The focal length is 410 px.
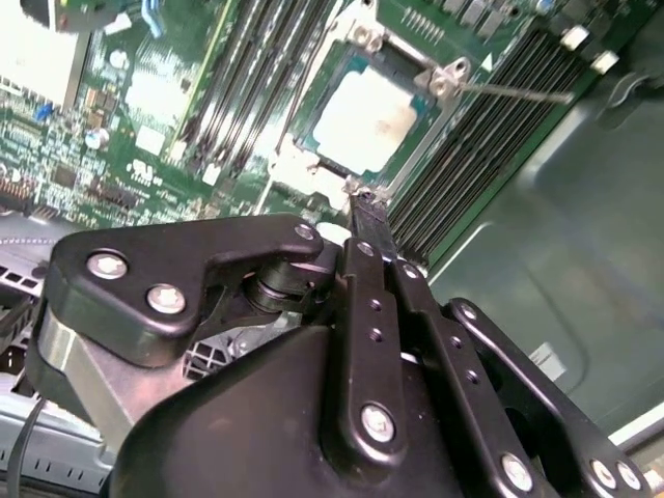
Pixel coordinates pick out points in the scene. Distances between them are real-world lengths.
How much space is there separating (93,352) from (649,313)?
0.538 feet

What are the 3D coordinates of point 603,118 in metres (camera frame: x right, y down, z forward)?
(0.135, -0.063, 0.201)

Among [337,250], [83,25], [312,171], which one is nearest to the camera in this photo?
[337,250]

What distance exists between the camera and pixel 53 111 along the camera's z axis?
0.21 metres

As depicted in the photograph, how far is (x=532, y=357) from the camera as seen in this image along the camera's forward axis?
17.1 centimetres

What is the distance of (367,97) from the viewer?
0.669 feet

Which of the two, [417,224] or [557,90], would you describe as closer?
[557,90]

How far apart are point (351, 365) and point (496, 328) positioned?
0.211ft

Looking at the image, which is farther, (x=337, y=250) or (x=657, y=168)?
(x=657, y=168)

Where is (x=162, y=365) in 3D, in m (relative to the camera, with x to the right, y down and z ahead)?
(-0.029, 0.020, 0.070)

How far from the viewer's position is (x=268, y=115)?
214mm

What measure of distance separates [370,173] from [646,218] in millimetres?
127

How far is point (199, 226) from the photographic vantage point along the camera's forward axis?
0.09 metres

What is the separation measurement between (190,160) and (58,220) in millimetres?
121

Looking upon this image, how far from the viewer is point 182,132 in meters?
0.20

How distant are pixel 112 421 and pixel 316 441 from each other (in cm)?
3.2

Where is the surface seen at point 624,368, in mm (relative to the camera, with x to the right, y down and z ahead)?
(99, 41, 137)

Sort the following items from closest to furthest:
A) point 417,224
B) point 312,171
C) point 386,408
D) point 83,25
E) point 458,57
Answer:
1. point 386,408
2. point 83,25
3. point 458,57
4. point 312,171
5. point 417,224

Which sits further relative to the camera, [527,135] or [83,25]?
[527,135]

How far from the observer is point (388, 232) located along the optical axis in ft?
0.49

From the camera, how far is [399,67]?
0.663ft

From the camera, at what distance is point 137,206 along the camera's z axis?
0.803ft

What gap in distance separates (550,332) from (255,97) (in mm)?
176
